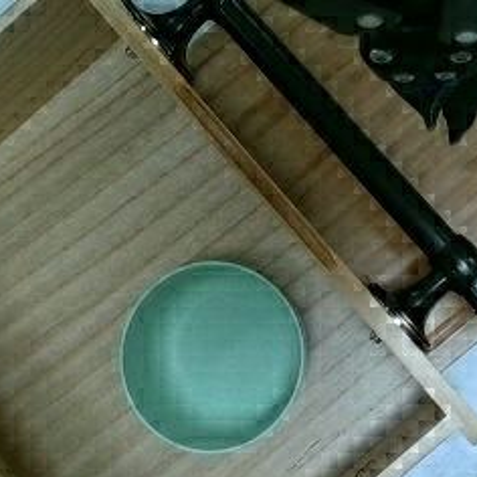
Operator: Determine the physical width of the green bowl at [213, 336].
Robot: around 11.5 centimetres
